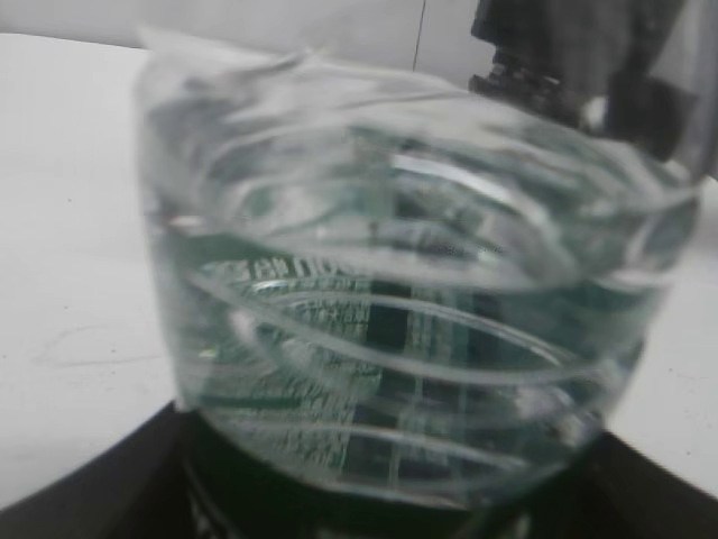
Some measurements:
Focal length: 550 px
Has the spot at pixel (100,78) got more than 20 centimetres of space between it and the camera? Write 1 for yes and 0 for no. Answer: 1
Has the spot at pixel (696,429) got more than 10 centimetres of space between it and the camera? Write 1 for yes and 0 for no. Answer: 1
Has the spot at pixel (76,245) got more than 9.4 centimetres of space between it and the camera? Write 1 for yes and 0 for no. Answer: 1
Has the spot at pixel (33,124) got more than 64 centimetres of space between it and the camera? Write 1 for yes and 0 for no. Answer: 0
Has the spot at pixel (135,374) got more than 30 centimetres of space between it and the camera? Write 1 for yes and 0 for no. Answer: 0
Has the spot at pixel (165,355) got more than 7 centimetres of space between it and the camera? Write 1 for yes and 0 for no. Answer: 1
